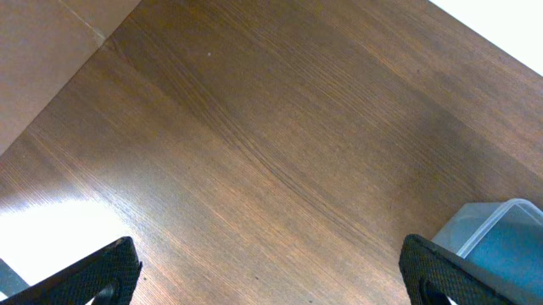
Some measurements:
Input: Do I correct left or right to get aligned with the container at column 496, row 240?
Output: right
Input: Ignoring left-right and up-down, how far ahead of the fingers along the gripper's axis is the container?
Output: 219 mm
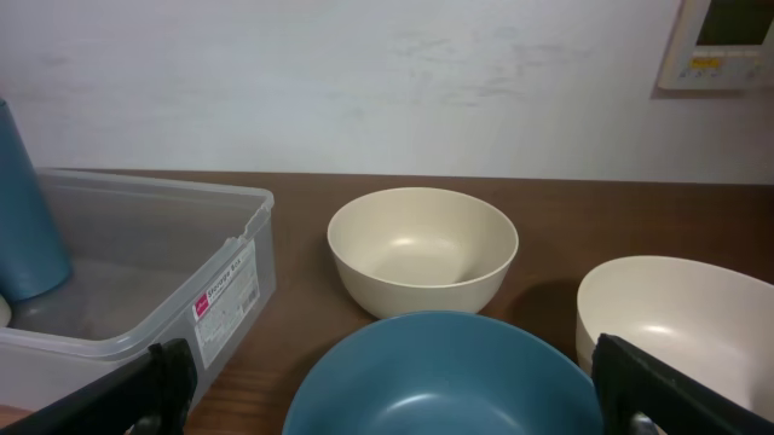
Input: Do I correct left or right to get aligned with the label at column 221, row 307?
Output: left
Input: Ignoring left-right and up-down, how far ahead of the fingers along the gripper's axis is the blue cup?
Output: 235 mm
